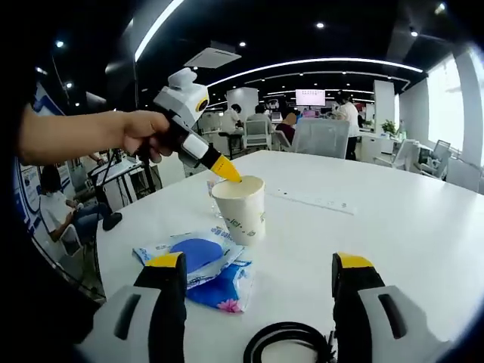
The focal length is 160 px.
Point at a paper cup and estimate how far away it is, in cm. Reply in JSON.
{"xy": [239, 200], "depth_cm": 18.2}
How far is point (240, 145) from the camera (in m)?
3.789
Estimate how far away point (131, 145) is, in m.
0.179
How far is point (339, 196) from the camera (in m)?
0.494
